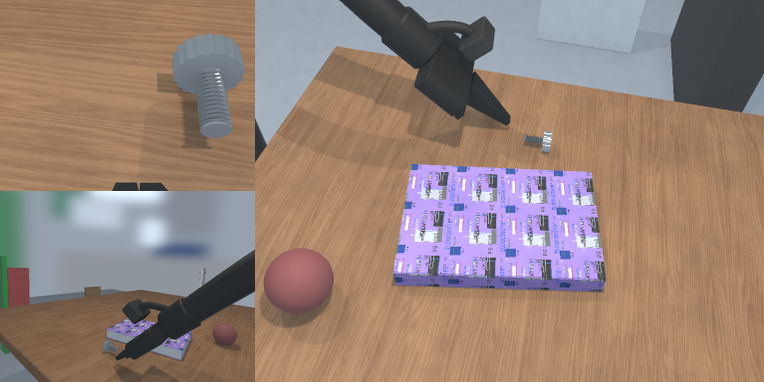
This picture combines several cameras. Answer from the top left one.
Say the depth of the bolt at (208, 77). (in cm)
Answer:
14
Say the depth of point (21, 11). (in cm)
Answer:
18
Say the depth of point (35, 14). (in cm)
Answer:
18
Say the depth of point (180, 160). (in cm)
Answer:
14
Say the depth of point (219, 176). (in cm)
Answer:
14
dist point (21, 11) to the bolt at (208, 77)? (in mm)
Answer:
108
